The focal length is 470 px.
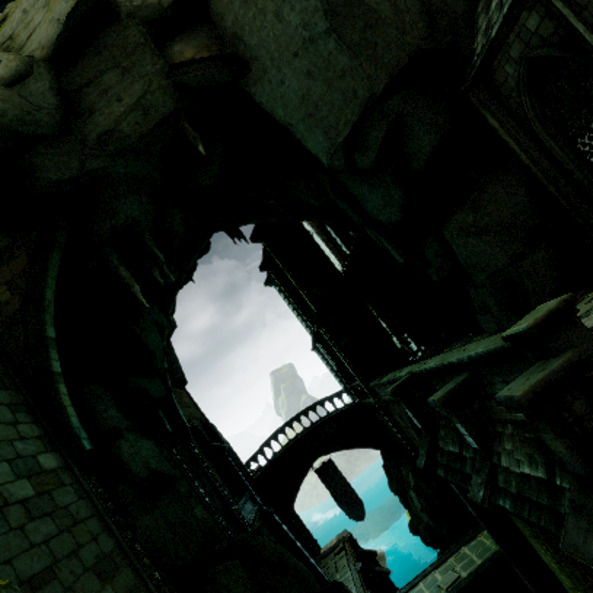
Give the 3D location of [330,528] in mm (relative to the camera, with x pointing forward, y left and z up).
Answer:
(69449, -5254, -36151)

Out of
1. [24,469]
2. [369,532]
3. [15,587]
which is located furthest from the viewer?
[369,532]

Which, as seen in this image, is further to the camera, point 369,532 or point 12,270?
point 369,532

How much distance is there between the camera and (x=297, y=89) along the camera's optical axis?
13.0 metres

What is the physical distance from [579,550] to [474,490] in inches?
164

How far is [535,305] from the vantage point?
38.3 feet

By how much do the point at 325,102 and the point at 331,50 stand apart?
3.98 ft

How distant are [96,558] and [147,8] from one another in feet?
44.9

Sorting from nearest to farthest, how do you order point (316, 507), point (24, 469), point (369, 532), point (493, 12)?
point (24, 469)
point (493, 12)
point (369, 532)
point (316, 507)

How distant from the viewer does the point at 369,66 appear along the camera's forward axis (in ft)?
38.9

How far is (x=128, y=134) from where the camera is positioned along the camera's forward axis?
1294 centimetres

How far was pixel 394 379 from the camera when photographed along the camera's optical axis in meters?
18.0

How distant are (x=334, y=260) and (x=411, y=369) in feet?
73.6

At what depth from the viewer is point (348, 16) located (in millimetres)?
11635

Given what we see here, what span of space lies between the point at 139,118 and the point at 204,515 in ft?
43.8

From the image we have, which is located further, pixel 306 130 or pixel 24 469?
pixel 306 130

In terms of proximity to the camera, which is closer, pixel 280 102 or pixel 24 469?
pixel 24 469

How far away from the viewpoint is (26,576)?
286 inches

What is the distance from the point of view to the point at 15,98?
11715 millimetres

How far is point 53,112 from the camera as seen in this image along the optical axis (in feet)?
39.9

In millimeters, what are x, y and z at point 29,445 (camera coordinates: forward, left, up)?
(9922, 5778, -3261)

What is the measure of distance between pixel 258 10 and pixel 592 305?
10.6m

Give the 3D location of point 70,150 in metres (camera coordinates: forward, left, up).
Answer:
(12.39, 5.79, 3.67)
